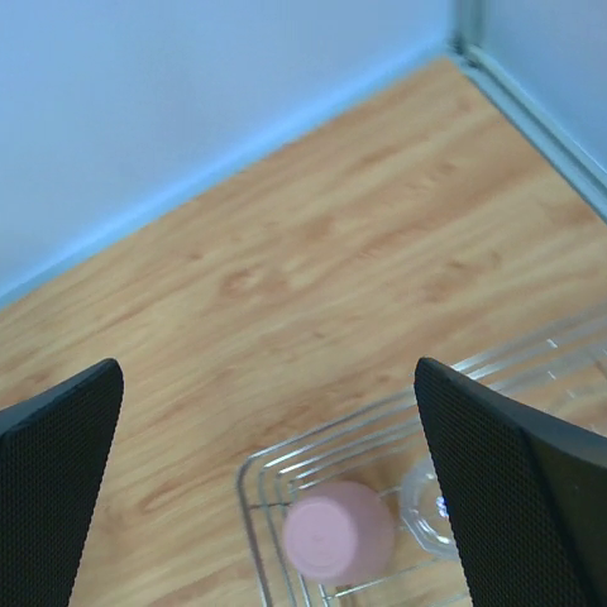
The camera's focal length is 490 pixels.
forward gap from the fingertips along the gripper's axis to the silver dish rack near (x=601, y=367) - 15 cm
required lateral move for the silver dish rack near (x=601, y=367) - Right
the pink cup near (x=340, y=527) lateral side vs the fingertips - Right
